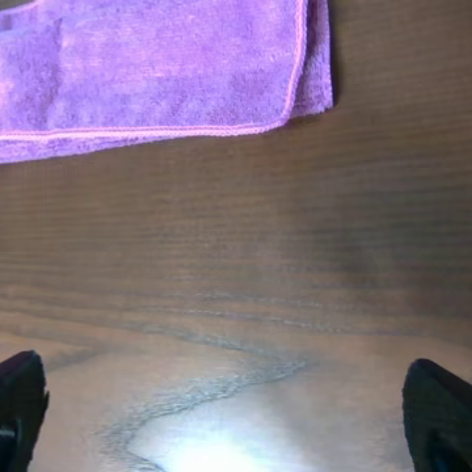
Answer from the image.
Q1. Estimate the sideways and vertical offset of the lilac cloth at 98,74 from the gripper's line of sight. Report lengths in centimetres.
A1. Left: 7.4 cm; up: 5.3 cm

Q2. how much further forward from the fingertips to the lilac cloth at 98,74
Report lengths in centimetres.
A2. Approximately 19.7 cm

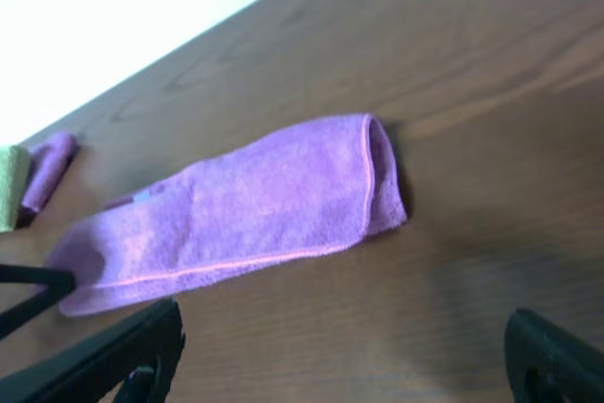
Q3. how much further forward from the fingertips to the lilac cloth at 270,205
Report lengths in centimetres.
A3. Approximately 15.1 cm

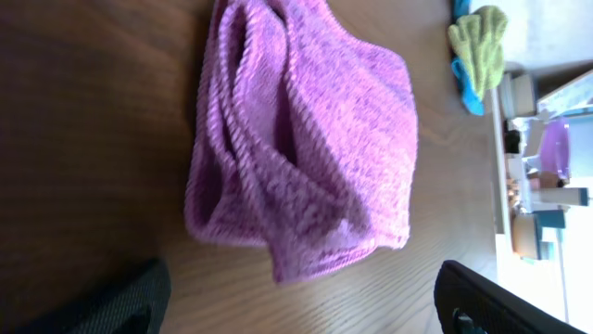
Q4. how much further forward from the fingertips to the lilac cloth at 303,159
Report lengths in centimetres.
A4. Approximately 0.9 cm

